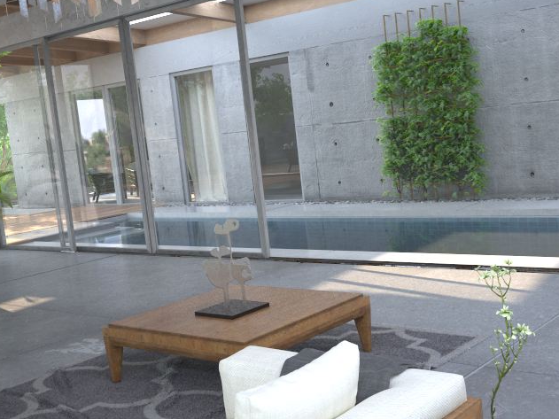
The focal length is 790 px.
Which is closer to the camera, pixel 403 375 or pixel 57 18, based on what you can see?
pixel 403 375

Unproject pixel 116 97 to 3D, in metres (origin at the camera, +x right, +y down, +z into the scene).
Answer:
(-1.91, -1.31, 9.28)

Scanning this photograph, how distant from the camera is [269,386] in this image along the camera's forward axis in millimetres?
2145

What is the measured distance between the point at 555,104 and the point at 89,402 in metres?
7.78

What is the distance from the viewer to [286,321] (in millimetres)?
4057

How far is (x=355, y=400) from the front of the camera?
2396 mm

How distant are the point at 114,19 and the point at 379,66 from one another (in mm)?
4158

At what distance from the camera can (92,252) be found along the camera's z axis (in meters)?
9.94

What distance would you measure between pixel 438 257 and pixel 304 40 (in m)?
6.32

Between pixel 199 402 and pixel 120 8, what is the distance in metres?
5.90

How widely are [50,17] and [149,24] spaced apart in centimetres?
168

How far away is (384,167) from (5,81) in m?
5.44

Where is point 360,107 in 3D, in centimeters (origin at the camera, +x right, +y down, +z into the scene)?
(124, -156, 1202)

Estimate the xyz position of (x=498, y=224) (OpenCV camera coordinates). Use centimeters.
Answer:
(253, 17, 901)

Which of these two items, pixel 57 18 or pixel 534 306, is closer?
pixel 57 18

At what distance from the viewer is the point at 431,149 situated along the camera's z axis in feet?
36.5

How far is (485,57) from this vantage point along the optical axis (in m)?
10.6

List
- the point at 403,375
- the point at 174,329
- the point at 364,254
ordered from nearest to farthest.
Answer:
the point at 403,375
the point at 174,329
the point at 364,254

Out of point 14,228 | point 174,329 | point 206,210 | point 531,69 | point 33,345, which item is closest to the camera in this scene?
point 174,329

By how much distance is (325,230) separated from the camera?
10.0 m

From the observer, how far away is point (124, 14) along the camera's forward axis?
878cm

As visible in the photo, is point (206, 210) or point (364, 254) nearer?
point (364, 254)

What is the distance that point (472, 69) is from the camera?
1043 cm
